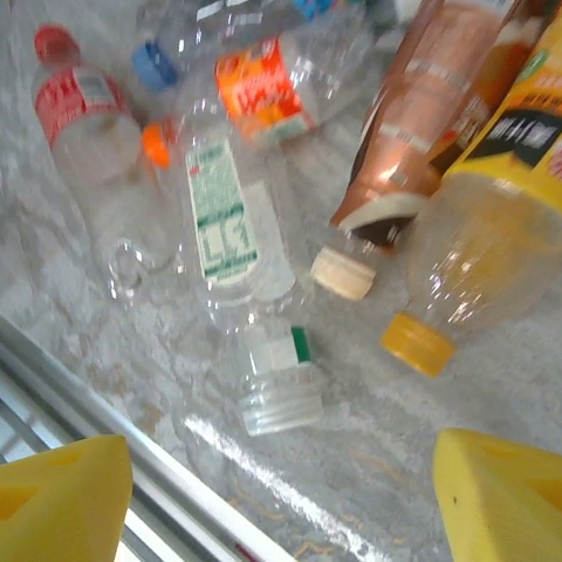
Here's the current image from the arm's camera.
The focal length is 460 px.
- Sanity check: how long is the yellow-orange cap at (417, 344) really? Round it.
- 3 centimetres
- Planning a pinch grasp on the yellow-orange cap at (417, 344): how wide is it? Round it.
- 2 centimetres
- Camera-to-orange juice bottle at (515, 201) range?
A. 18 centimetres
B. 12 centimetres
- A
